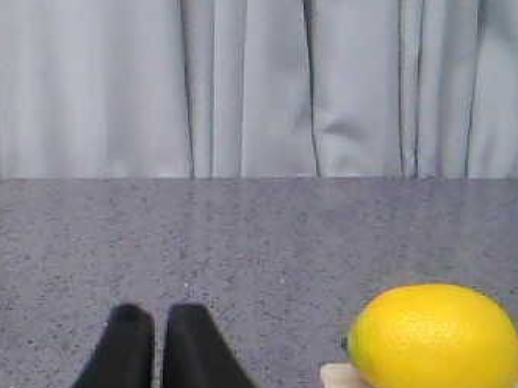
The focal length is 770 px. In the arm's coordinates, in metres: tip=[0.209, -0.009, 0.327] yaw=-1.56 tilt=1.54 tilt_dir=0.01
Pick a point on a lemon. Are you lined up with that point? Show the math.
Lemon: pixel (438, 348)
Going straight down, the gripper lands: below the picture
Offset right in the picture ≈ 0.146 m
Offset up in the picture ≈ 0.219 m
Picture right, in the arm's axes = (cos(yaw), sin(yaw)) = (cos(-1.56), sin(-1.56)) = (0.011, -1.000)
Picture up, in the arm's axes = (-sin(yaw), cos(yaw)) = (1.000, 0.011)
Move = offset right × picture right + offset up × picture up = 0.146 × (0.011, -1.000) + 0.219 × (1.000, 0.011) = (0.221, -0.144) m
New position = tip + move = (0.209, -0.009) + (0.221, -0.144) = (0.430, -0.153) m
Length of the move = √(0.221² + (-0.144)²) = 0.264 m
Lined up (within 0.02 m)? 0.264 ≥ 0.02, so no
